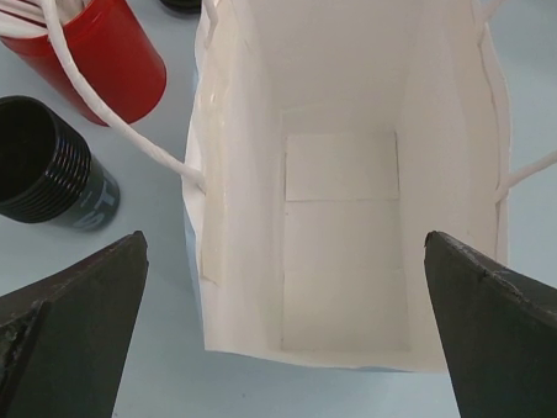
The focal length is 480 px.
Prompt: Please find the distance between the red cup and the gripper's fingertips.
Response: From the fingertips, the distance to the red cup comes to 34.5 centimetres.

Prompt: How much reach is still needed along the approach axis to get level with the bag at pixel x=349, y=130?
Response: The forward offset of the bag from the gripper's fingertips along the gripper's axis is 27.1 centimetres.

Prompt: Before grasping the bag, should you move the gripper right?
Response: yes

